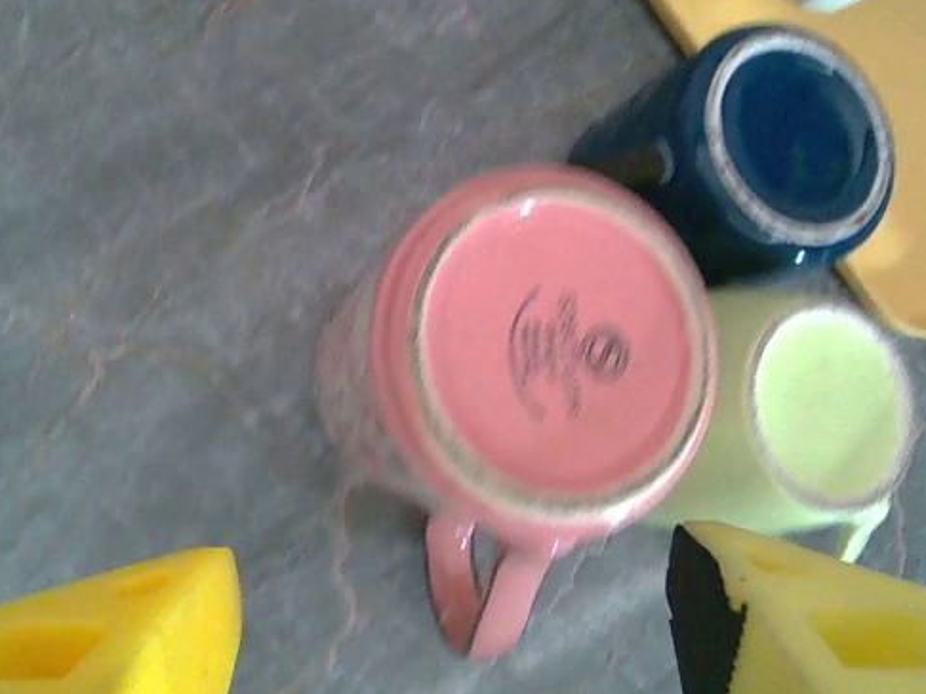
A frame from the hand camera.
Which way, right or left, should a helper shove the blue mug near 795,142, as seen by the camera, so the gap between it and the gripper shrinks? left
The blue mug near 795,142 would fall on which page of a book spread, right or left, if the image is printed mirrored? left
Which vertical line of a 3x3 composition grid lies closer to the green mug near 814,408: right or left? right
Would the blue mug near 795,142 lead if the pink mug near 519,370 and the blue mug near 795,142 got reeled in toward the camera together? no
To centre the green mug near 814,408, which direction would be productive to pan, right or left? right
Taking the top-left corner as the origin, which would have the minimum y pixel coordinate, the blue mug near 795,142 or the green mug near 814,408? the blue mug
